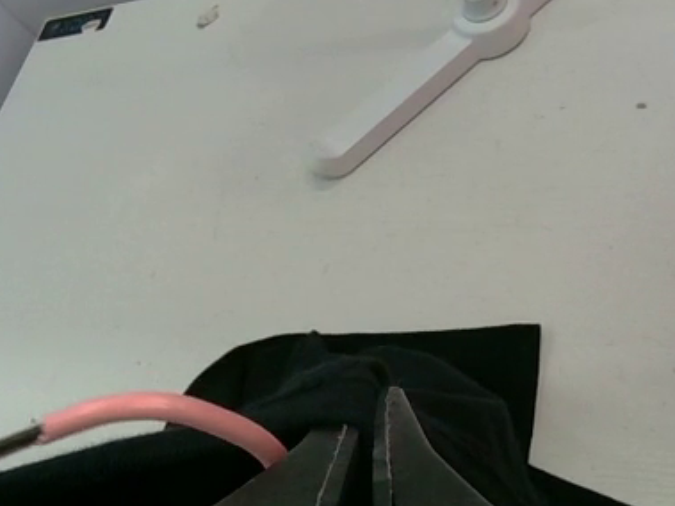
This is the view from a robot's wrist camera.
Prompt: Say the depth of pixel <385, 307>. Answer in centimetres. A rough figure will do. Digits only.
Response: 49

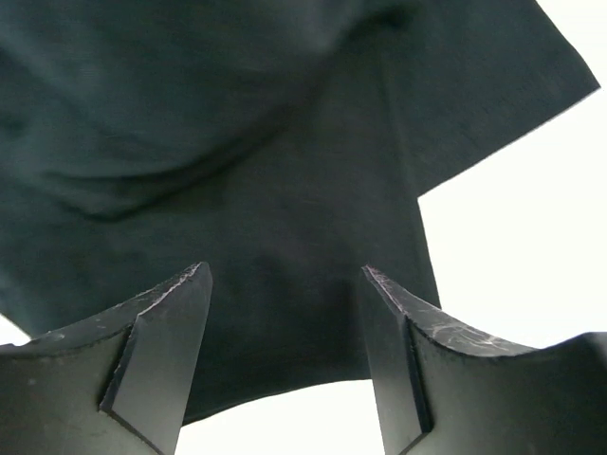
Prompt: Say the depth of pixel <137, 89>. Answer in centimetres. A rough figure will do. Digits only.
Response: 15

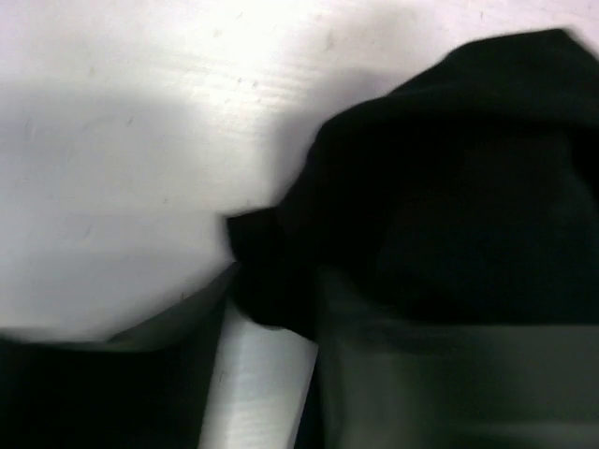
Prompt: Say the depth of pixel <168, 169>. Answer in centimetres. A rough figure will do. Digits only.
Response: 14

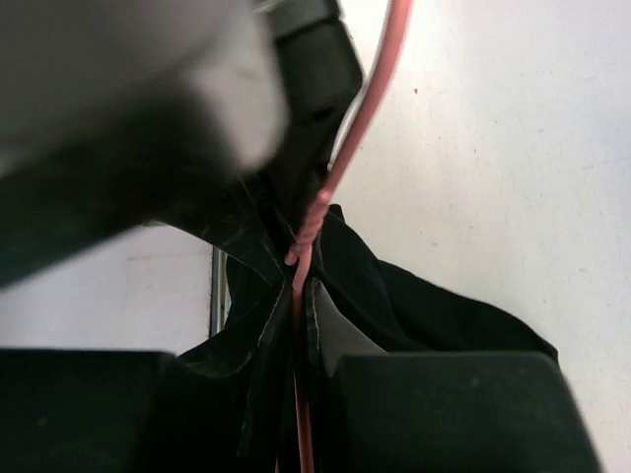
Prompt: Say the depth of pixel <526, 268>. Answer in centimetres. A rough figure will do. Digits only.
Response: 40

